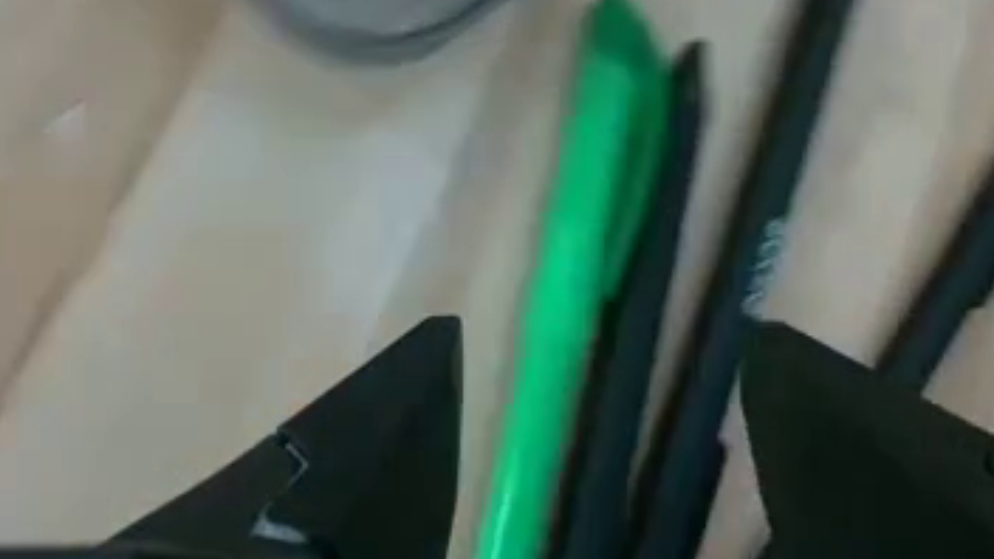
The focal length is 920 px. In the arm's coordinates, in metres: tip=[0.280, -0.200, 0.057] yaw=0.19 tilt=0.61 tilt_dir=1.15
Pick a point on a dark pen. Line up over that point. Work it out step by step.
Dark pen: pixel (642, 362)
Where the gripper would land: (470, 349)
Error right in the image: about 0.031 m
Error up in the image: about -0.003 m
Image right, in the arm's axes = (cos(yaw), sin(yaw)) = (cos(0.19), sin(0.19)) = (0.982, 0.189)
Image up, in the arm's axes = (-sin(yaw), cos(yaw)) = (-0.189, 0.982)
Move = error right * image right + error up * image up = 0.031 * (0.982, 0.189) + (-0.003) * (-0.189, 0.982) = (0.031, 0.003) m
New position = tip + move = (0.280, -0.200) + (0.031, 0.003) = (0.311, -0.197) m
Distance to move = sqrt(0.031^2 + 0.003^2) = 0.031 m
Lined up already (within 0.02 m)? 0.031 >= 0.02, so no
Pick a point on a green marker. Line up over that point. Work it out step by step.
Green marker: pixel (557, 303)
Where the gripper would land: (470, 349)
Error right in the image: about 0.015 m
Error up in the image: about 0.007 m
Image right, in the arm's axes = (cos(yaw), sin(yaw)) = (cos(0.19), sin(0.19)) = (0.982, 0.189)
Image up, in the arm's axes = (-sin(yaw), cos(yaw)) = (-0.189, 0.982)
Move = error right * image right + error up * image up = 0.015 * (0.982, 0.189) + 0.007 * (-0.189, 0.982) = (0.013, 0.010) m
New position = tip + move = (0.280, -0.200) + (0.013, 0.010) = (0.293, -0.190) m
Distance to move = sqrt(0.013^2 + 0.010^2) = 0.016 m
Lined up already (within 0.02 m)? 0.016 < 0.02, so yes
